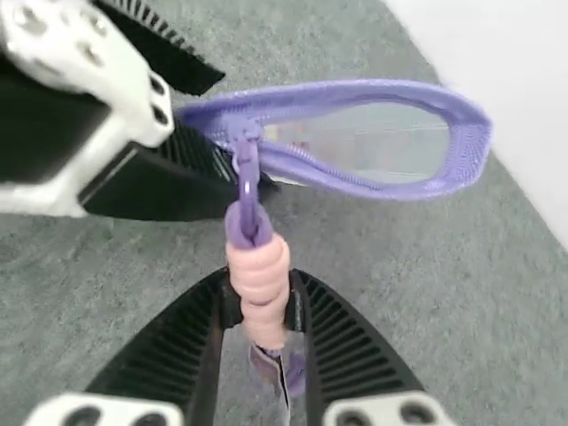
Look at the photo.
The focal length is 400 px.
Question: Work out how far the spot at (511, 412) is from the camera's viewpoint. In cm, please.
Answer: 42.9

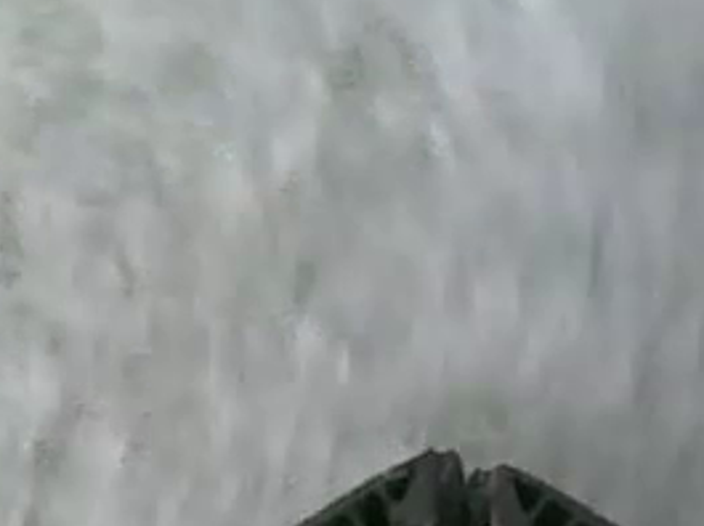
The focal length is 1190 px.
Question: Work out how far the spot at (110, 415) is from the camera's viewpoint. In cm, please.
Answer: 14.0

